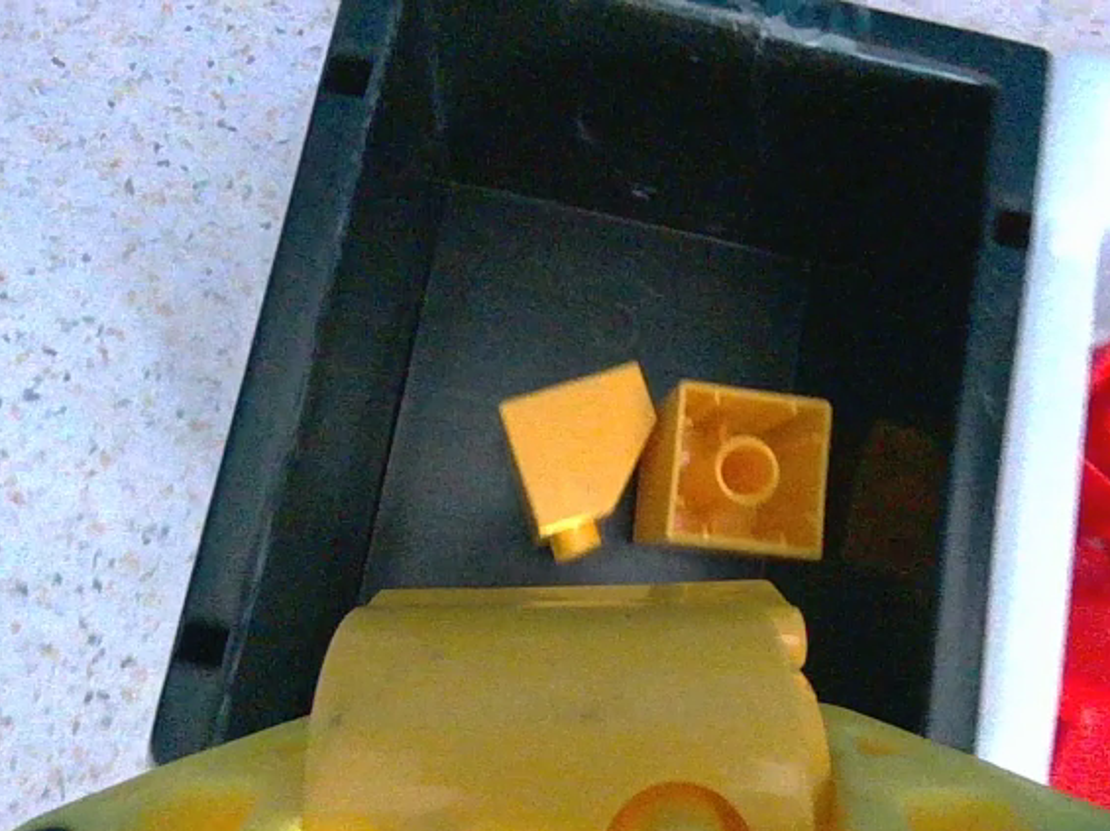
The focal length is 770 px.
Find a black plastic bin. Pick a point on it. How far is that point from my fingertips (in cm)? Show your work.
Where the fingertips would meet: pixel (579, 751), depth ≈ 9.3 cm
Black plastic bin: pixel (551, 191), depth ≈ 19.2 cm
Forward = object depth - fingertip depth = 19.2 - 9.3 = 9.9 cm
Right of the fingertips ≈ -0.6 cm
Down from the fingertips ≈ -10.4 cm
Total distance = √(forward² + right² + down²) = √(9.9² + (-0.6)² + (-10.4)²) = 14.4 cm
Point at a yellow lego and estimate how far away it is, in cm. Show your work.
Position in the image: (733, 470)
Edges: (643, 458), (825, 479)
Span in pixels = √((825 - 643)² + (479 - 458)²) = 183 px
Actual span ≈ 3.8 cm
Distance from the camera = focal length × actual span / span in pixels = 770 × 3.8 / 183 = 16.0 cm
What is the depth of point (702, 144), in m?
0.161
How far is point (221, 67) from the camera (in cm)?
19.9
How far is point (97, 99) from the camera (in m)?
0.196
